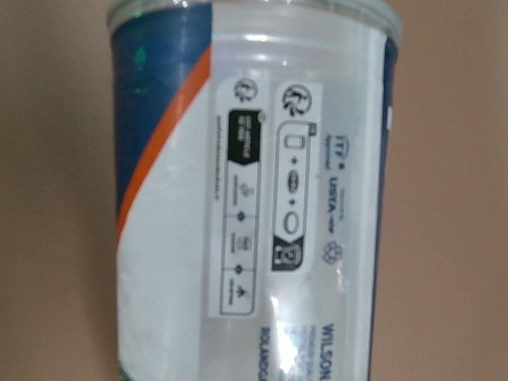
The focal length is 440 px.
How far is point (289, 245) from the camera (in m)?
0.094
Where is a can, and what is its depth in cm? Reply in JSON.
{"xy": [254, 70], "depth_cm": 8.9}
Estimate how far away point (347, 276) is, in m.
0.100
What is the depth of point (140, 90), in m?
0.092
